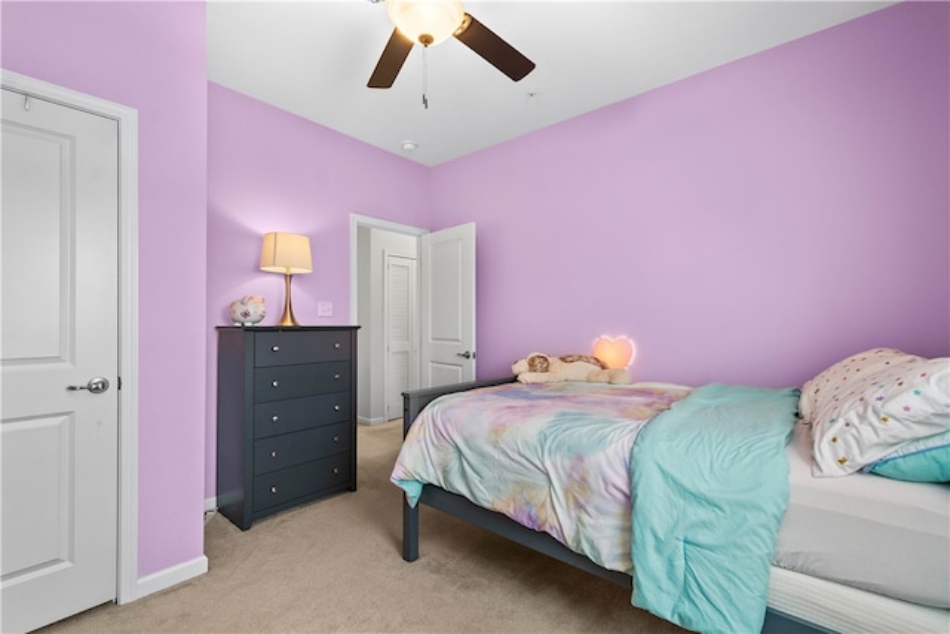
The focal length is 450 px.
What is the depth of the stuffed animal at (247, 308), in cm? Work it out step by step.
Edge pixels: (228, 310), (266, 310)
Actual span ≈ 24.3 cm
Span in the image = 266 − 228 = 38 px
Depth = focal length × actual span / span in the image = 450 × 24.3 / 38 = 287.8 cm
